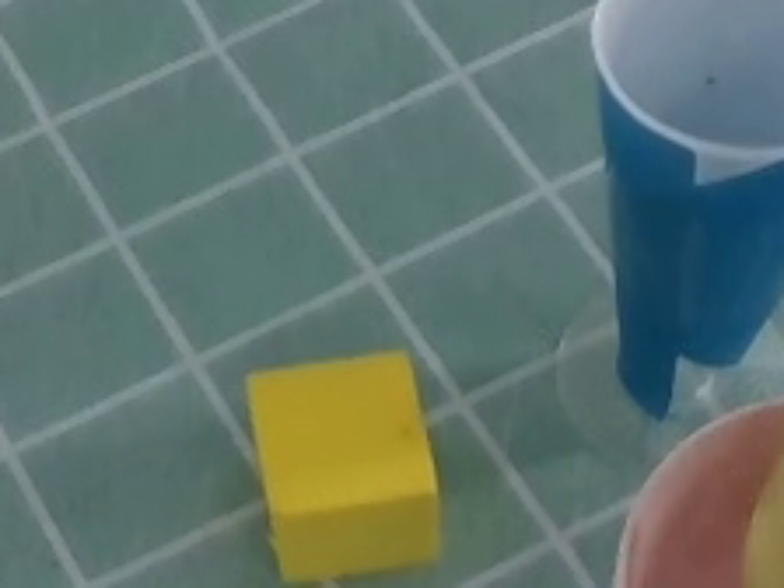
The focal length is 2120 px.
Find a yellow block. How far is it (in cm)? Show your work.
Pixel: (348, 460)
Edge pixels: (329, 360), (364, 571)
Span in the image = sqrt((364 - 329)**2 + (571 - 360)**2) = 214 px
Real span ~ 4.8 cm
Distance from the camera = focal length * real span / span in the image = 2120 * 4.8 / 214 = 47.6 cm
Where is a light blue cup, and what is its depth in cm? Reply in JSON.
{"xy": [757, 47], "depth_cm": 41.2}
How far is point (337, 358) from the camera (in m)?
0.51
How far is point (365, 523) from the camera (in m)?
0.46
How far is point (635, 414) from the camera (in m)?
0.49
